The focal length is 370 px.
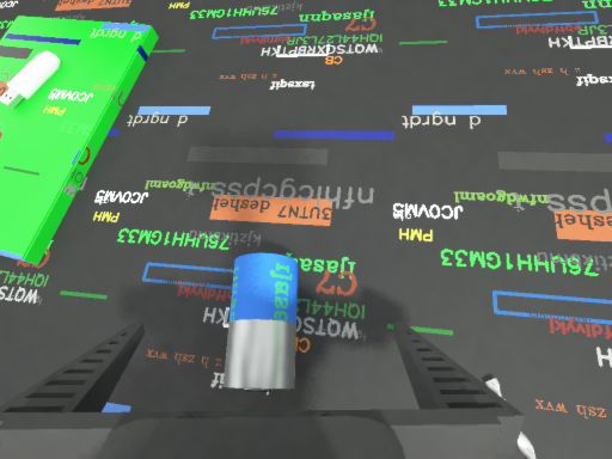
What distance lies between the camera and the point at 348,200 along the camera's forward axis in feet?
0.723

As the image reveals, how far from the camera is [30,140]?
0.262 meters

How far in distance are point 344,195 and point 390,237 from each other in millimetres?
37

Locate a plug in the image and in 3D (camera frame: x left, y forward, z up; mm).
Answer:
(31,78), at (202, 273, 111)

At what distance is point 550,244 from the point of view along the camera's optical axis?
0.193 meters

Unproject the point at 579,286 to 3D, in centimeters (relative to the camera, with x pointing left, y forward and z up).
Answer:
(-13.5, 18.4, -2.8)

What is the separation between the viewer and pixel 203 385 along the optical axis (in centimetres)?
19.2

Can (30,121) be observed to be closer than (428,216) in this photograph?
No

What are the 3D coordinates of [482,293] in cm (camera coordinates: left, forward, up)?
(-9.0, 18.9, -3.3)

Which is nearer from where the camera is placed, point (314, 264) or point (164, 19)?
point (314, 264)

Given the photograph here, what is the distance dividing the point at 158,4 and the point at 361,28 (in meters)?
0.179

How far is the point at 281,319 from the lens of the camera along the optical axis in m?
0.171

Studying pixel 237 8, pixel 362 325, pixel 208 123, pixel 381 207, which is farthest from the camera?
pixel 237 8

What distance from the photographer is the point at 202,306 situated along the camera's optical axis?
0.209 metres

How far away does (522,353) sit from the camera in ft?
0.578

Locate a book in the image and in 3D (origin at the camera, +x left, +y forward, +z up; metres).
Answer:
[59, 120], at (0.177, 0.266, 0.078)

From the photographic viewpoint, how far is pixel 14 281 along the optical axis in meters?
0.233

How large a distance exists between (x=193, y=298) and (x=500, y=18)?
0.274 meters

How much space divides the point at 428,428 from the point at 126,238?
0.206m

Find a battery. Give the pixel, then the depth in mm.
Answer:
(262, 324), 167 mm
